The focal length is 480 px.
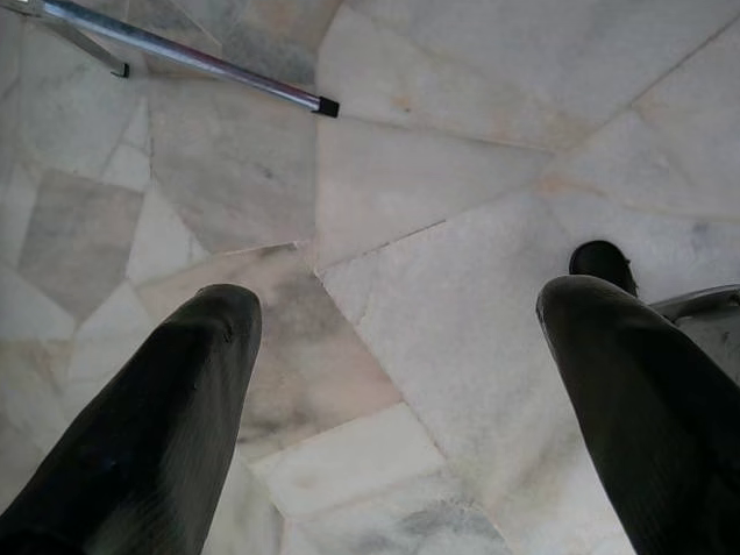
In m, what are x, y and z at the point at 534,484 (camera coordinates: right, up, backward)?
(0.222, -0.280, -0.636)

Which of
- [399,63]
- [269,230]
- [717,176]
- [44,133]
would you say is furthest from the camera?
[44,133]

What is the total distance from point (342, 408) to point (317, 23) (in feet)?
1.843

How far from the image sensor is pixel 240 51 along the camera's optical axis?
0.717 m

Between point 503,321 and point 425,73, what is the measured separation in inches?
13.70

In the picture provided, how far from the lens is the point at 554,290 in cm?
10.5

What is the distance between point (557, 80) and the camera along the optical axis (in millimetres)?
592

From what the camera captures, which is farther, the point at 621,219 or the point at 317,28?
the point at 317,28

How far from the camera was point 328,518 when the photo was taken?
2.456ft

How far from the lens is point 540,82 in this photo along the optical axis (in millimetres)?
598

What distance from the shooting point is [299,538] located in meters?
0.772

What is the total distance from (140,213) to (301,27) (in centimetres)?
41.1

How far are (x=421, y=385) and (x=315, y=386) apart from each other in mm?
167

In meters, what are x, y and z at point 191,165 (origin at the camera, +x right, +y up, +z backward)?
(-0.287, 0.180, -0.768)

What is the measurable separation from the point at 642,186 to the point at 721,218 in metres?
0.093

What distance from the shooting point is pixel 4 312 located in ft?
3.152

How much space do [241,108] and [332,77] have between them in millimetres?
153

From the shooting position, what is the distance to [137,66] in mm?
792

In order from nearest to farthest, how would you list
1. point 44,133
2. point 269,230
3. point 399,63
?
point 399,63 → point 269,230 → point 44,133

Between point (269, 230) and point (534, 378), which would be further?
point (269, 230)

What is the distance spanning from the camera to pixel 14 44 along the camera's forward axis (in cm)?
88.9

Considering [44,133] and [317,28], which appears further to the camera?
[44,133]

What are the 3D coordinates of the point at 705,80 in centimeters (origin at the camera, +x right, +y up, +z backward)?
(39.1, 22.9, -54.7)
